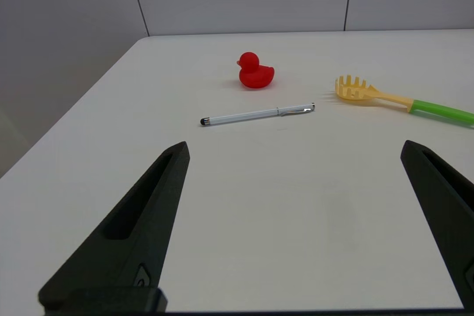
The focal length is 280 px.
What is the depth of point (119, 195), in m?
0.255
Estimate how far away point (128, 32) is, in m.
0.570
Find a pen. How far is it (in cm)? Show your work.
Location: (257, 115)
Endpoints: (200, 123), (315, 107)
Apparent span = sqrt((315 - 200)^2 + (123 - 107)^2) = 116 px
Physical span ≈ 14.1 cm
Distance from the camera = focal length * physical span / apparent span = 280 * 14.1 / 116 = 34.0 cm
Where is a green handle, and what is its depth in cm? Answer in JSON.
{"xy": [442, 111], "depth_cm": 32.7}
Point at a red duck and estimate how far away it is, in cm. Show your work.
Location: (254, 71)
Endpoints: (238, 60), (268, 84)
Apparent span = sqrt((268 - 238)^2 + (84 - 60)^2) = 38 px
Physical span ≈ 5.2 cm
Distance from the camera = focal length * physical span / apparent span = 280 * 5.2 / 38 = 38.3 cm
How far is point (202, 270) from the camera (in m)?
0.199
